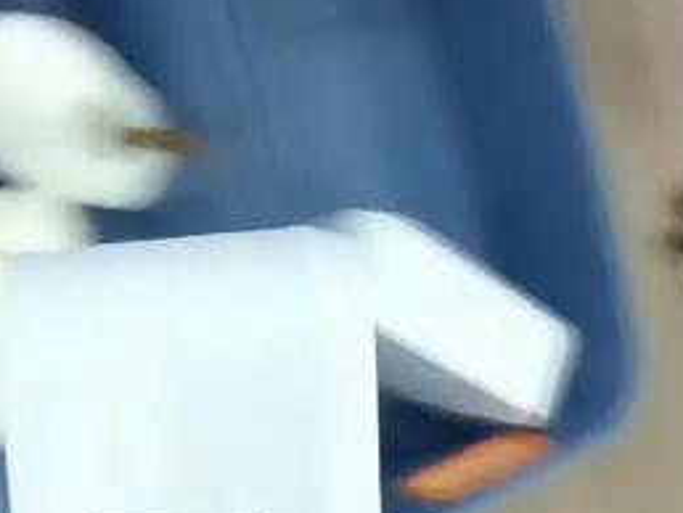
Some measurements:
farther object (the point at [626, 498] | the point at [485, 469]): point at [626, 498]
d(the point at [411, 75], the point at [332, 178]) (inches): 3.4
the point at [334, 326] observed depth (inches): 4.4
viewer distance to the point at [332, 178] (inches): 18.7
